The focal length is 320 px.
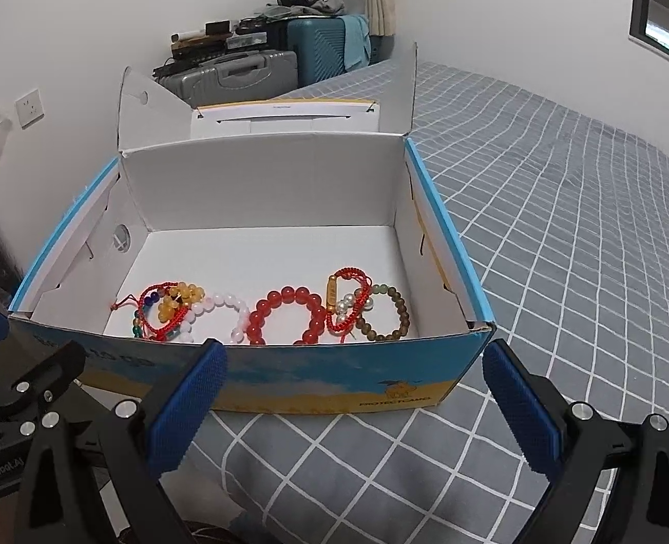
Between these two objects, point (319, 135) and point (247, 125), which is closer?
point (319, 135)

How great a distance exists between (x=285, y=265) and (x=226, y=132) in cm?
32.5

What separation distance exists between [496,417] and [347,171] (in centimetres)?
28.0

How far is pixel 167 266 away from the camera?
333 millimetres

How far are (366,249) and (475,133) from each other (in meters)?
0.547

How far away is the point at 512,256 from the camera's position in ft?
1.138

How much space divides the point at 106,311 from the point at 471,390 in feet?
1.213

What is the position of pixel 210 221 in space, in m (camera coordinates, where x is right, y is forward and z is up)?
(-0.154, 0.369, 0.061)

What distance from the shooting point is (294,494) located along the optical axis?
0.598 ft

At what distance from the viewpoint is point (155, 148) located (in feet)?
0.965

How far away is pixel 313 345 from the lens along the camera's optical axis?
0.476ft

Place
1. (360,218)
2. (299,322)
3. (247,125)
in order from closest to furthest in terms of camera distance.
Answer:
(299,322) → (360,218) → (247,125)

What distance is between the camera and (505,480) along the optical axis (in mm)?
173

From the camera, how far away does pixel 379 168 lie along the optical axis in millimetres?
324

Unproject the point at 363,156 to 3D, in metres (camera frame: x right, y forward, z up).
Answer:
(0.030, 0.314, 0.120)

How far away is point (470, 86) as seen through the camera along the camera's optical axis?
0.892 m

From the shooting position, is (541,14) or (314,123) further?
(541,14)

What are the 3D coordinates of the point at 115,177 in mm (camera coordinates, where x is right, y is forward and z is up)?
(-253, 287, 102)

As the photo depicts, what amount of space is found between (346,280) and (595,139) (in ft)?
3.215

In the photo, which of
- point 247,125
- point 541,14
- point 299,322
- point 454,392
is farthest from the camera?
point 541,14

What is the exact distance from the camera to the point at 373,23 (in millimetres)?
974

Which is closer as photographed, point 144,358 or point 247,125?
point 144,358

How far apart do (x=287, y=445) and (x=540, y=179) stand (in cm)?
63.6
